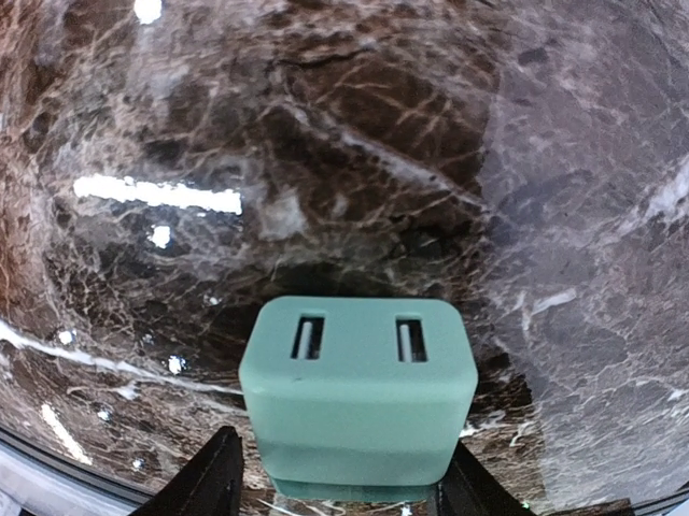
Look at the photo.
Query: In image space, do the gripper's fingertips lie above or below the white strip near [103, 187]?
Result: Below
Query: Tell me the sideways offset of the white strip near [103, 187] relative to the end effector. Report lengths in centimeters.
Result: 5 cm left
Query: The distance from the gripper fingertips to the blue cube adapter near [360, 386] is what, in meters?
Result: Approximately 0.05 m
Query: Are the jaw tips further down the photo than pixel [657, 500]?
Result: No
